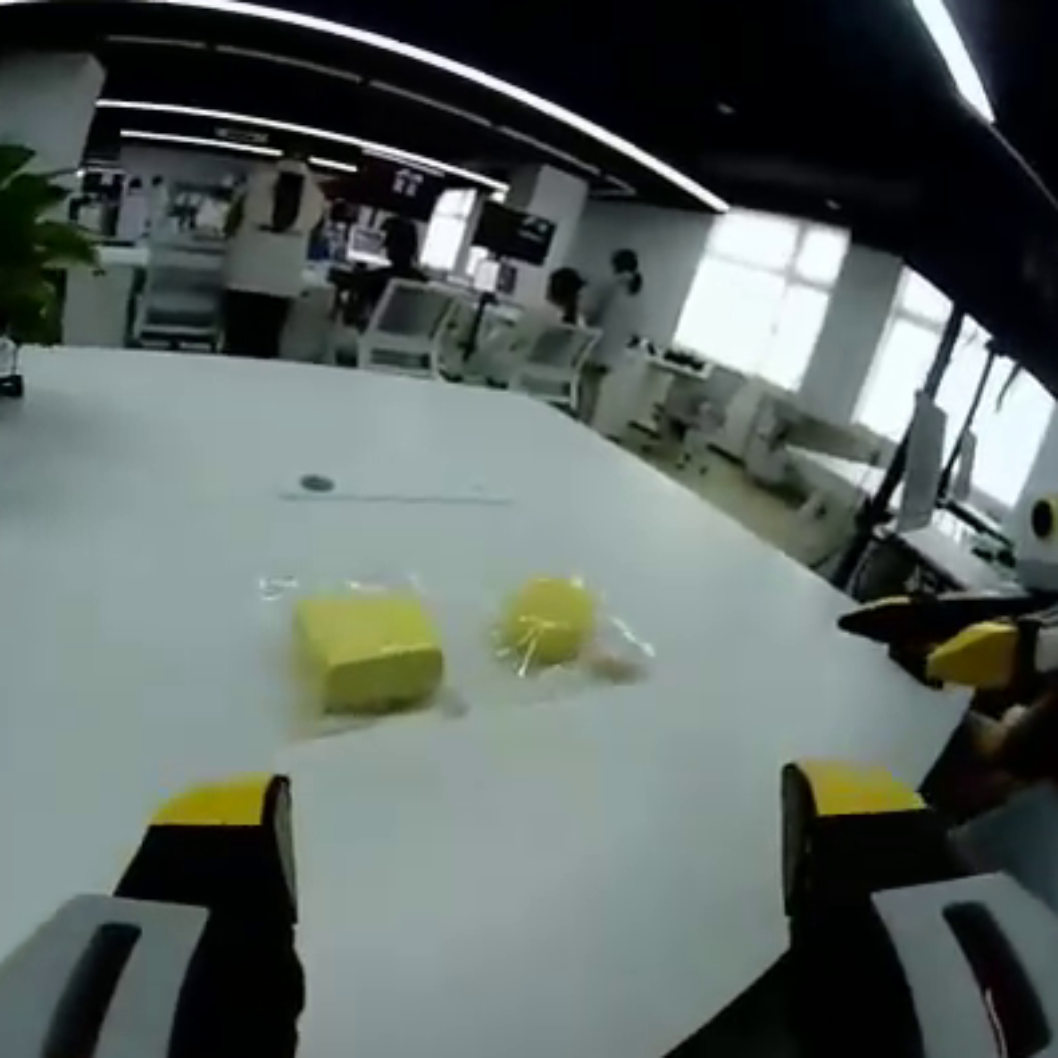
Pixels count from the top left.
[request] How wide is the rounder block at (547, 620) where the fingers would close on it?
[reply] 3.0 inches.
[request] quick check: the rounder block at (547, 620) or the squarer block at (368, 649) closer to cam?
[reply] The squarer block.
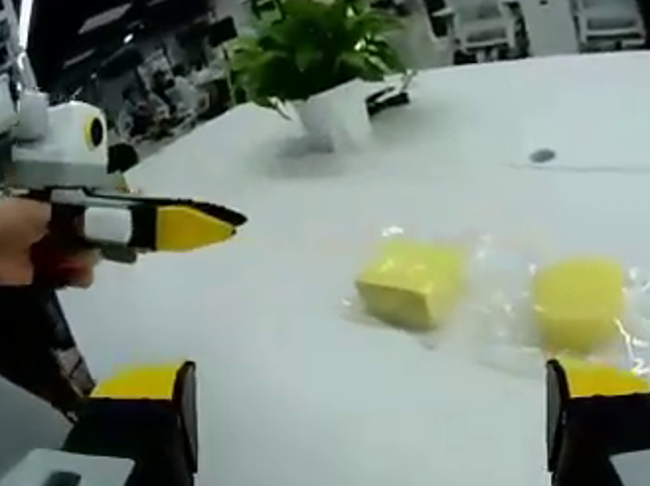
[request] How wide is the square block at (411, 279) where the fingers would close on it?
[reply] 3.9 inches.
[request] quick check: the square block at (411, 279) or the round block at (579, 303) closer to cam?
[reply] The round block.
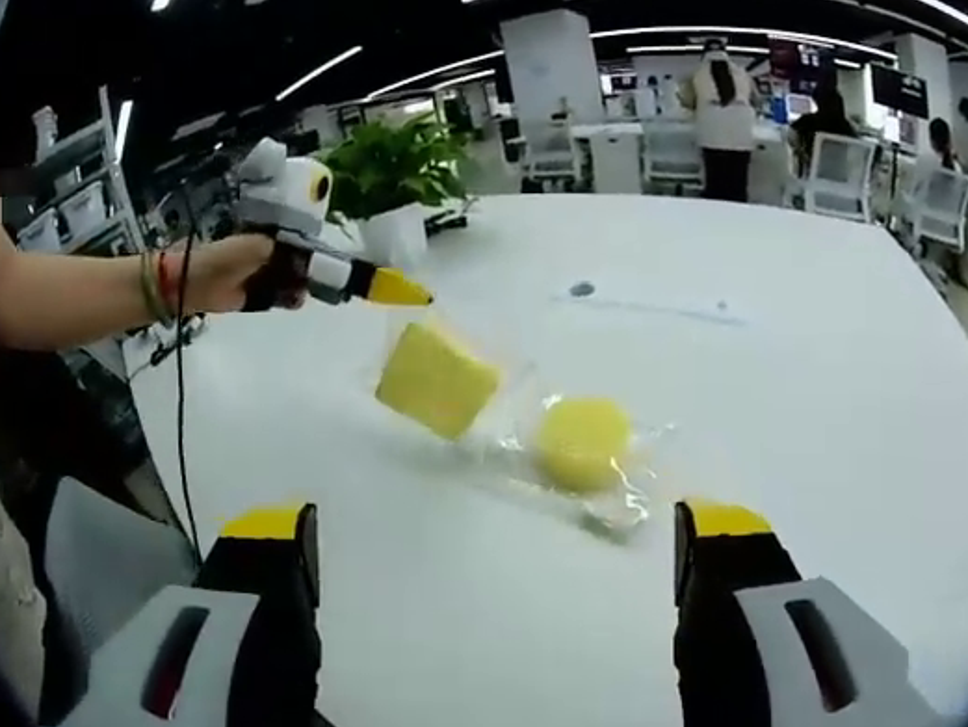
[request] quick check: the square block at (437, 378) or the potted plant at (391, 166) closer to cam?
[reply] The square block.
